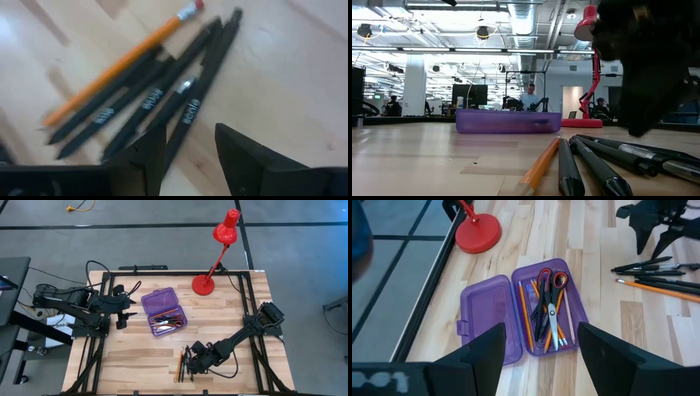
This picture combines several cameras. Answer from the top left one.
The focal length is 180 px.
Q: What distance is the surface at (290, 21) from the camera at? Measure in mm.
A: Close to 111 millimeters.
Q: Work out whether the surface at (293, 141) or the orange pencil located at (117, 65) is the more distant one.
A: It's the orange pencil located at (117, 65).
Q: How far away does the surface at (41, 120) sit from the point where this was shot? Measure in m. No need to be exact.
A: Approximately 0.18 meters.
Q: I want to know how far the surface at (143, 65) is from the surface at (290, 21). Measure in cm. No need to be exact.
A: Straight line: 10 centimeters.
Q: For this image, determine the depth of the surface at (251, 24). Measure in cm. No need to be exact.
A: That's 12 centimeters.
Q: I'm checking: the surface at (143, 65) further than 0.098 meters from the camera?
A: Yes
